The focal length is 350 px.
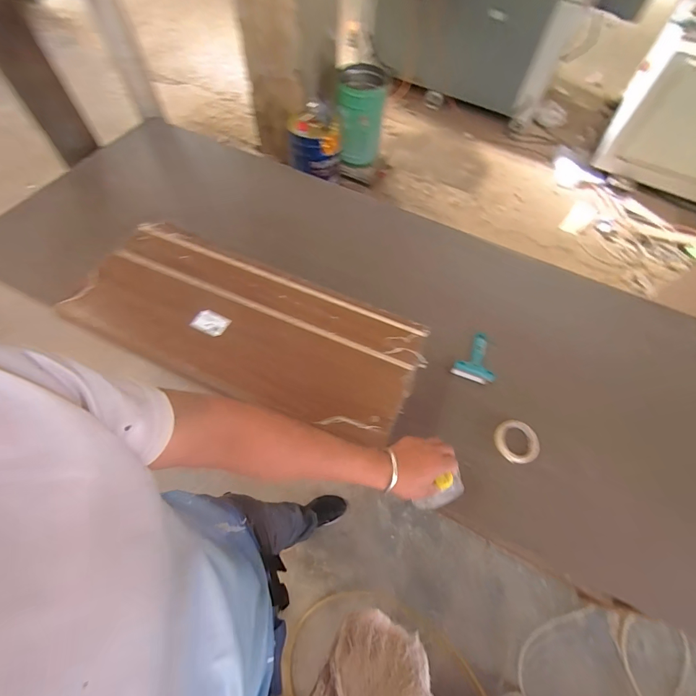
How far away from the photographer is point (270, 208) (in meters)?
1.217

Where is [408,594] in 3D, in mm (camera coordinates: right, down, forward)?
(209, 845, 1205)

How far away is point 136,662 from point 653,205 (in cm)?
295.8

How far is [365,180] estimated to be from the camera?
2.141m

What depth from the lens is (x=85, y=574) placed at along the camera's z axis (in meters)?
0.210

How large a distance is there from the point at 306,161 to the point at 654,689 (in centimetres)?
241.2

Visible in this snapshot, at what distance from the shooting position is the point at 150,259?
76.2 cm

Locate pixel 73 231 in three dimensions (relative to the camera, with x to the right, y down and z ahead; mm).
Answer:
(-872, -371, 1117)

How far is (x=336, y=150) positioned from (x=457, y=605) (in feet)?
6.475

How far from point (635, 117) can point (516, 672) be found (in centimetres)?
275.4

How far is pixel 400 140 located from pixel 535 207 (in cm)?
96.3

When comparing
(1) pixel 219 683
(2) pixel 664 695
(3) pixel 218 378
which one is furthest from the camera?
(2) pixel 664 695

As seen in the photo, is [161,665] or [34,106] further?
[34,106]

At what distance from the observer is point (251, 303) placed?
723 millimetres

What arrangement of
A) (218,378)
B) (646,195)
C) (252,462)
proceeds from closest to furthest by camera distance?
(252,462), (218,378), (646,195)

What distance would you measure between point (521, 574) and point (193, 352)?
1.358 m

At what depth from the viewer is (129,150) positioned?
1.233 metres

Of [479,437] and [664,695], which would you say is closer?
[479,437]

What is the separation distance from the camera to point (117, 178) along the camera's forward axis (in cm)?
119.3

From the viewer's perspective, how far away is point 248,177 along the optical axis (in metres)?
1.249

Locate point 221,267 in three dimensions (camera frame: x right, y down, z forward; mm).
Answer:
(-276, -177, 769)

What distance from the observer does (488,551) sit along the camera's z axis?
51.00 inches
